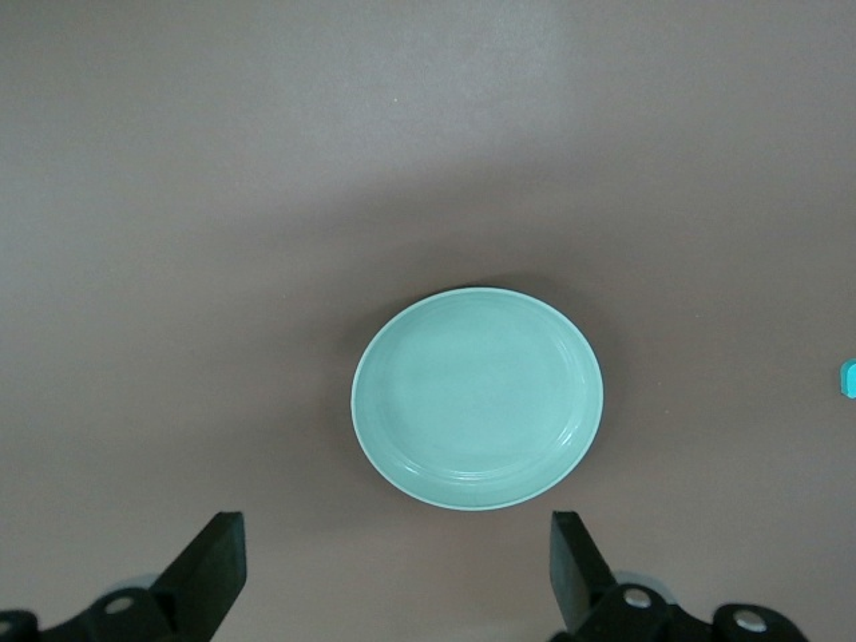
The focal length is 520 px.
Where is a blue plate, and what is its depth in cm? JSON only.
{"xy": [476, 395], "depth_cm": 42.6}
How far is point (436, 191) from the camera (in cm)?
37.5
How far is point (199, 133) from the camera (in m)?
0.359
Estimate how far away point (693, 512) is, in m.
0.475
